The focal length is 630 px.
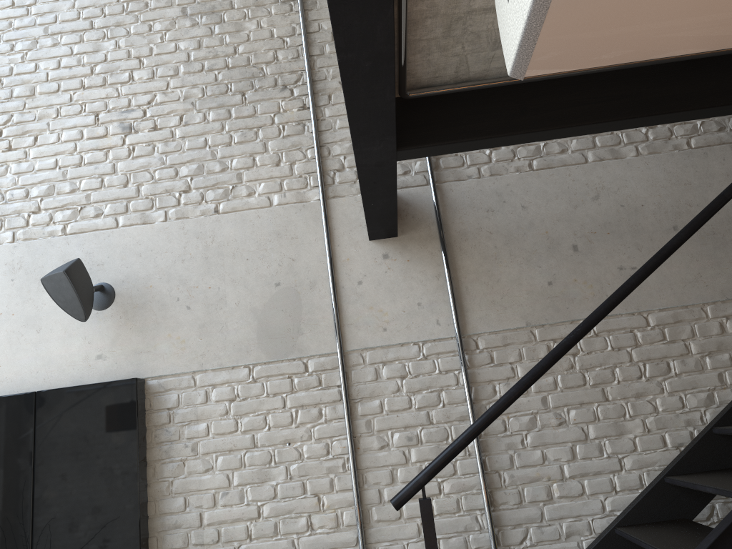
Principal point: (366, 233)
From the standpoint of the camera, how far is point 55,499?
2828 millimetres

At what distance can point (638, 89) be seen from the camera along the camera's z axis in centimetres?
222

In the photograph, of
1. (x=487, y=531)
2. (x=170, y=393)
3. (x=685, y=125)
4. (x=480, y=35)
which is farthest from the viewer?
(x=685, y=125)

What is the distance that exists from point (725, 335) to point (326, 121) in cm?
223

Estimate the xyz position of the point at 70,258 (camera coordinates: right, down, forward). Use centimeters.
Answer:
(-152, 13, 324)

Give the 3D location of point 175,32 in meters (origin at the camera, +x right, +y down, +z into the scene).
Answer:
(-1.09, -1.14, 3.60)

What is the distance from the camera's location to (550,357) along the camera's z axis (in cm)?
208

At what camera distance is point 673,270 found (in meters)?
3.06

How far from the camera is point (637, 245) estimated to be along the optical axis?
10.2 feet

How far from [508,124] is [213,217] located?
169 cm

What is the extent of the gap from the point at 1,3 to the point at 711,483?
432 cm

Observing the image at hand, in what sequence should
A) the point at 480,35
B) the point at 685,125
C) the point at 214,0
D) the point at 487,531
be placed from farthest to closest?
the point at 214,0 → the point at 685,125 → the point at 487,531 → the point at 480,35

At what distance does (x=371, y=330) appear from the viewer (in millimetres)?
3058

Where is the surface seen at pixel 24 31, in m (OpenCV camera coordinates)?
(-1.98, -1.17, 3.66)

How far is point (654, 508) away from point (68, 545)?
250cm

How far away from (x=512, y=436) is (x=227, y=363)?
138 centimetres

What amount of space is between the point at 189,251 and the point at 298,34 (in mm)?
1364

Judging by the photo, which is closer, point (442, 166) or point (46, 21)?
point (442, 166)

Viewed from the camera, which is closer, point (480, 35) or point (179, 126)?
point (480, 35)

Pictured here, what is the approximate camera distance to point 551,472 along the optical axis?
2.84 metres

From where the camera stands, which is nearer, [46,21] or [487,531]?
[487,531]

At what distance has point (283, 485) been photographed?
9.45 feet

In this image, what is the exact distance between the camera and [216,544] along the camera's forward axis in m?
2.83
